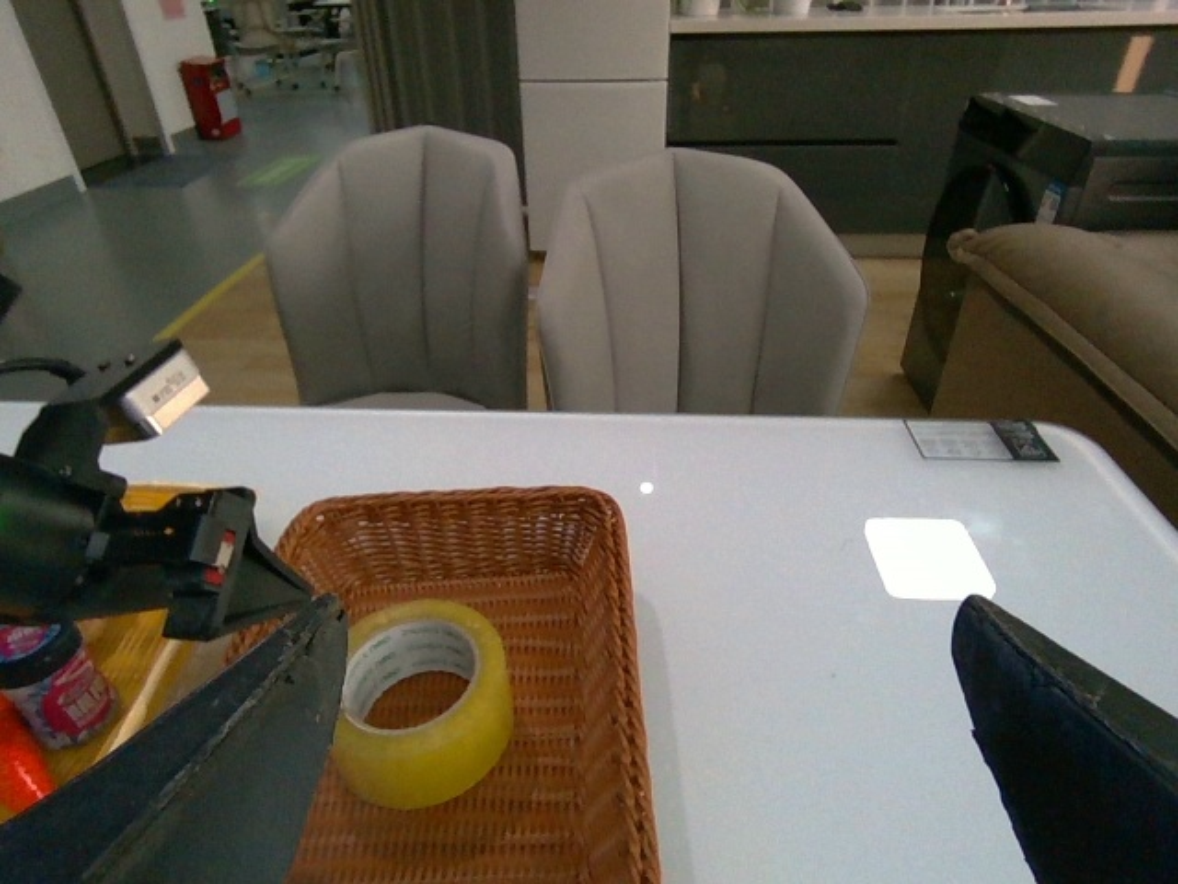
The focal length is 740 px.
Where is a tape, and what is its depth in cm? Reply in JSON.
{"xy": [424, 765], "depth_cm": 38.3}
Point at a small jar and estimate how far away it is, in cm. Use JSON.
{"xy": [67, 700], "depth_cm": 43.9}
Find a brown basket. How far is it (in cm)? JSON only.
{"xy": [534, 557], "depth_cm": 57.0}
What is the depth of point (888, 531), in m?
0.654
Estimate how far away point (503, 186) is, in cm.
112.7
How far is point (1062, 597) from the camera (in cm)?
58.8
